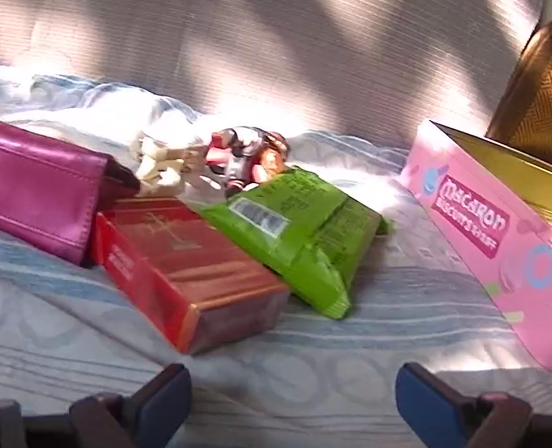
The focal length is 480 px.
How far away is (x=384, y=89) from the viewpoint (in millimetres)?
455

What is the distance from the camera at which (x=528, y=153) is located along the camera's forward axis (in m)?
0.510

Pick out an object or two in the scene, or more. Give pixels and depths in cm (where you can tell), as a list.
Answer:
- red box (187,277): 18.0 cm
- green snack packet (302,232): 24.1 cm
- magenta pouch (24,184): 19.2 cm
- white toy (165,162)
- small figurine (248,152): 29.2 cm

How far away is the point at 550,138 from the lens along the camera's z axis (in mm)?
501

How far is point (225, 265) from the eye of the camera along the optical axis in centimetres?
19.9

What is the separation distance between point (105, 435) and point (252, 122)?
391mm

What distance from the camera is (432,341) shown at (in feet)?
0.759

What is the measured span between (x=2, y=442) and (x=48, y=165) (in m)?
0.144

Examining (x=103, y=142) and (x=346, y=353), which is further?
(x=103, y=142)

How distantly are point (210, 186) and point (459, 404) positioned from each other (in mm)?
239

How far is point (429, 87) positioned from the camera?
1.516 feet

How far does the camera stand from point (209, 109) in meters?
0.434

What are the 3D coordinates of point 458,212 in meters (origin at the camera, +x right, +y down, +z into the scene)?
(0.146, -0.011, 0.365)

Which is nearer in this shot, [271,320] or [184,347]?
[184,347]

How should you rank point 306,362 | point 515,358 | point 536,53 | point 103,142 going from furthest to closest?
point 536,53
point 103,142
point 515,358
point 306,362

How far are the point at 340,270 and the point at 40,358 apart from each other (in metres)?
0.146

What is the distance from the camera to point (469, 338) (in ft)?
0.795

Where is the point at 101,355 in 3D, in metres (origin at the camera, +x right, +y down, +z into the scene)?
(-0.063, 0.046, 0.159)
